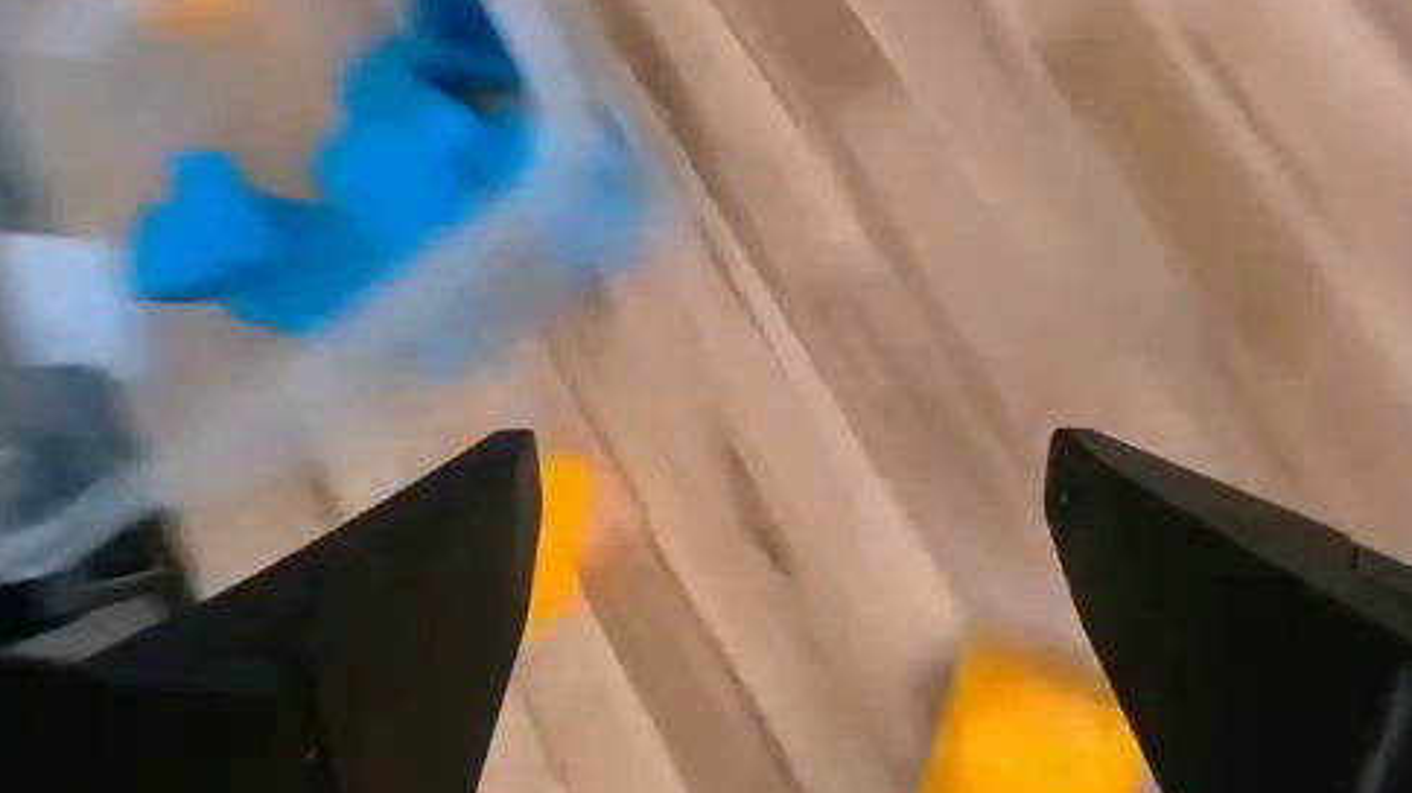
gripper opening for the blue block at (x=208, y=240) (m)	0.060
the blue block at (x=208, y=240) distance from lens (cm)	38.2
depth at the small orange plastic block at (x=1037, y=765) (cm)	30.6
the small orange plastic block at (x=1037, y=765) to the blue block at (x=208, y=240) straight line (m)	0.364
